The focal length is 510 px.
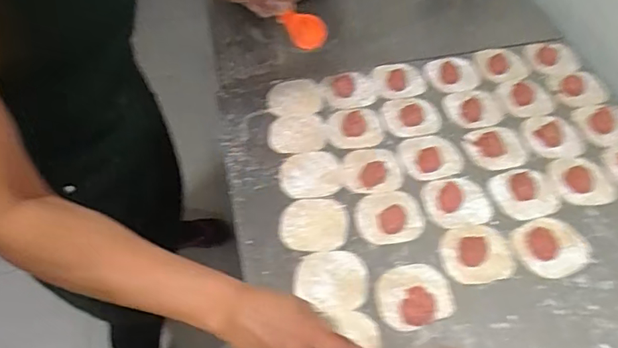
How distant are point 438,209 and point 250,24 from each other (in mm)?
456

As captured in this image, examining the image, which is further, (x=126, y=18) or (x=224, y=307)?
(x=126, y=18)

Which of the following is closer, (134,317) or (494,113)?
(494,113)

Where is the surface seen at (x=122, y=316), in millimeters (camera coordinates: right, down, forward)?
(-335, 256, 918)

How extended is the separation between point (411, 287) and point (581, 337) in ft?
0.612

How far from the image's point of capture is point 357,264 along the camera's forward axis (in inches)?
23.79

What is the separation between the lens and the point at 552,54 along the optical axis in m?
0.837

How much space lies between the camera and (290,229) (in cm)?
63.7

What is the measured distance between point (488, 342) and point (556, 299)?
10.2cm

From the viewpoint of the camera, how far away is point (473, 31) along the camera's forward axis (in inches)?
36.44

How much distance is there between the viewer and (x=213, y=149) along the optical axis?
1.684m

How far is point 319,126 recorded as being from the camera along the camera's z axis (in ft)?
2.459

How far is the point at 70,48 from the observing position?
0.688 metres

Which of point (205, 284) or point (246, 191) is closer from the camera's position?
point (205, 284)

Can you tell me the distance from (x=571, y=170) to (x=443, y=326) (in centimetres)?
30.2

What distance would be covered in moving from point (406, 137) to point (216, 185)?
1041 mm

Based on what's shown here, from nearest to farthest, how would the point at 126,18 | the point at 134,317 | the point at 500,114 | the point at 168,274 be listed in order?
the point at 168,274, the point at 126,18, the point at 500,114, the point at 134,317

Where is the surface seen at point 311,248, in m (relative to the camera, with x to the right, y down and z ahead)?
(0.003, 0.091, 0.622)

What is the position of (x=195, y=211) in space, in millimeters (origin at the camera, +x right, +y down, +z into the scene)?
(-380, 126, 1706)

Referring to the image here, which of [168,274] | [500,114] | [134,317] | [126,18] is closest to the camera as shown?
[168,274]

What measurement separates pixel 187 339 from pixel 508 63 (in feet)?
3.260

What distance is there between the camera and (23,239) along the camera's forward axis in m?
0.422

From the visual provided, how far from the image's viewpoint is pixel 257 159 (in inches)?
28.08
